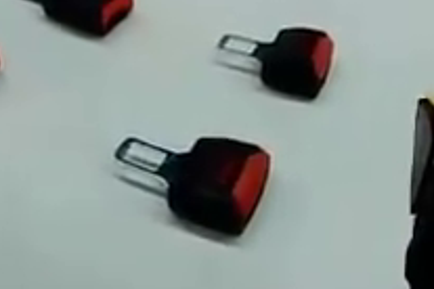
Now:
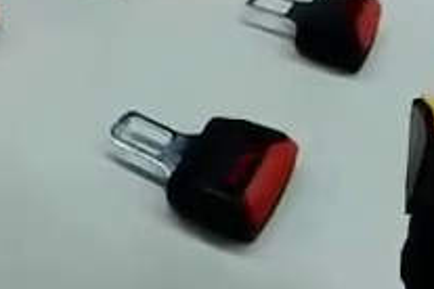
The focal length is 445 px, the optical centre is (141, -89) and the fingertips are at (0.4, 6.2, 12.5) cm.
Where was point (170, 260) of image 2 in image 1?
[174, 255]
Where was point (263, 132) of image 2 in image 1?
[242, 147]
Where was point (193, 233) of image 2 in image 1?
[191, 231]
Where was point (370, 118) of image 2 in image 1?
[330, 135]
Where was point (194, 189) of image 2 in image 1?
[190, 195]
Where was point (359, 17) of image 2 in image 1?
[315, 53]
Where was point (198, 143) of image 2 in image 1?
[189, 159]
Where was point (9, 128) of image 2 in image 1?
[22, 159]
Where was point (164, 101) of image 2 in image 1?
[156, 128]
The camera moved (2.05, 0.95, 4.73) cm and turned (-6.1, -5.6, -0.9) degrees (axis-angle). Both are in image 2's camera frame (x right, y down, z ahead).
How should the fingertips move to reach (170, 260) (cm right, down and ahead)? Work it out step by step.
Same point in image 1: (174, 255)
Lens distortion: too large to triangulate
Depth by eye ≈ 14.4 cm
Right of the camera ≈ 1.2 cm
Down from the camera ≈ 14.8 cm
Offset = (right, down, depth) - fingertips = (1.2, 14.8, 14.4) - (0.4, 6.2, 12.5) = (0.8, 8.6, 1.9) cm
Would the fingertips close on that exact spot? no
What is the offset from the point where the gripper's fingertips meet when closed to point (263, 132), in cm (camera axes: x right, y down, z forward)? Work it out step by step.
Same point in image 1: (242, 147)
Lens distortion: too large to triangulate
Depth by eye ≈ 17.3 cm
Right of the camera ≈ 5.4 cm
Down from the camera ≈ 9.8 cm
Offset = (right, down, depth) - fingertips = (5.4, 9.8, 17.3) - (0.4, 6.2, 12.5) = (5.0, 3.6, 4.8) cm
Would the fingertips close on that exact spot? no
